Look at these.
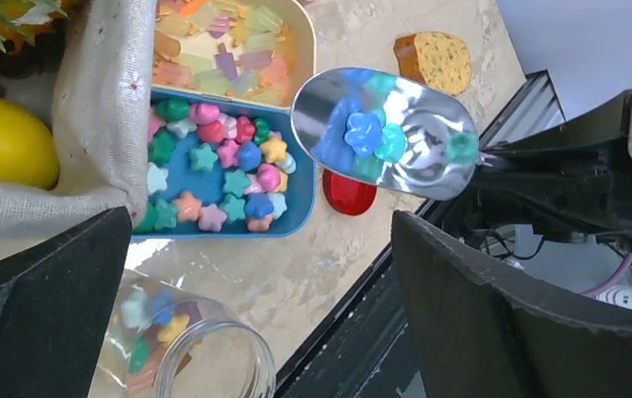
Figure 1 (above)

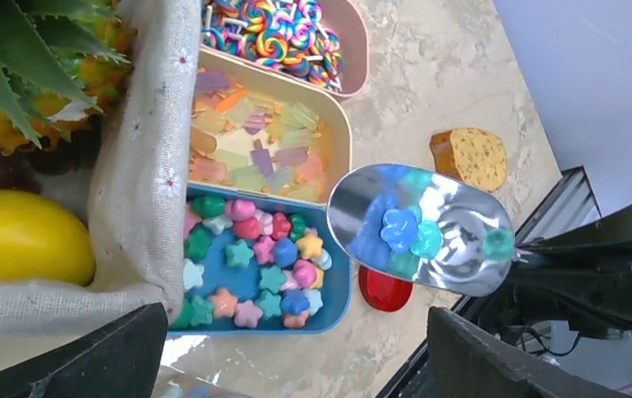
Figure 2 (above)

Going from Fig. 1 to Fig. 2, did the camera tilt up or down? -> Up.
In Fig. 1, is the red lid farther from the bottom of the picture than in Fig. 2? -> Yes.
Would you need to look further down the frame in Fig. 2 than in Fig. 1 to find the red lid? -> Yes.
